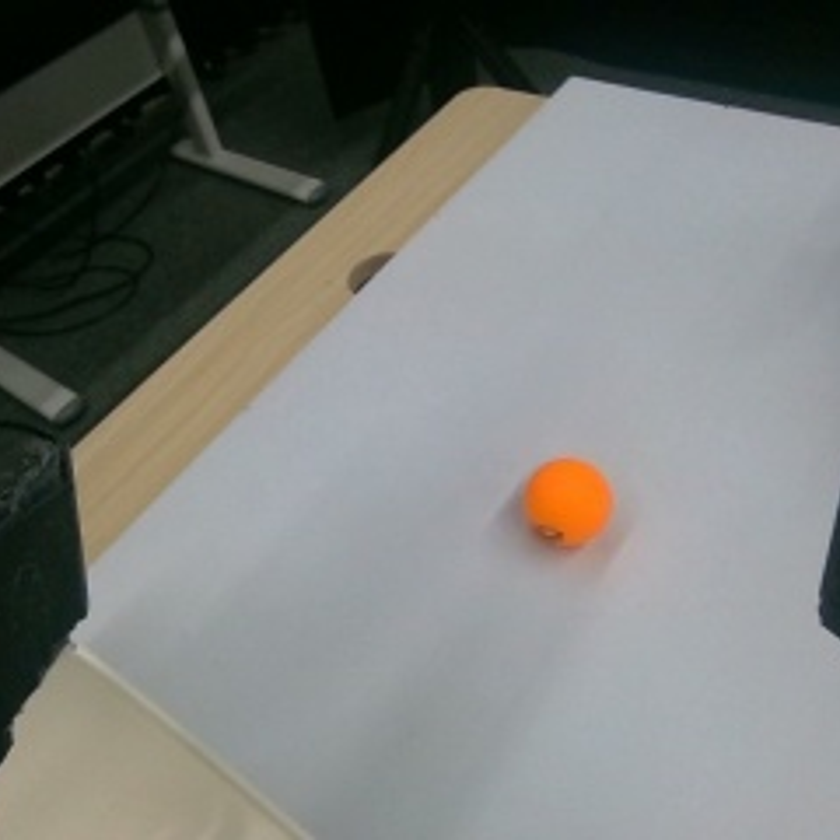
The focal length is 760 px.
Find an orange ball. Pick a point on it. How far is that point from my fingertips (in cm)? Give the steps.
Where the fingertips would meet: pixel (449, 470), depth ≈ 11.4 cm
Orange ball: pixel (568, 491), depth ≈ 34.2 cm
Ahead = object depth - fingertip depth = 34.2 - 11.4 = 22.8 cm
Right of the fingertips ≈ 7.3 cm
Down from the fingertips ≈ 2.5 cm
Straight-line distance = sqrt(ahead^2 + right^2 + down^2) = sqrt(22.8^2 + 7.3^2 + 2.5^2) = 24.1 cm
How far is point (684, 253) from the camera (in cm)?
47.4
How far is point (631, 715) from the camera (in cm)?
31.3
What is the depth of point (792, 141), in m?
0.52
